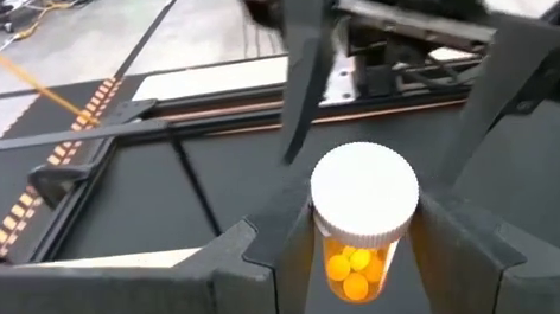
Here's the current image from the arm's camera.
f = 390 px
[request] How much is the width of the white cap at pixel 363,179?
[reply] 0.025 meters or so.
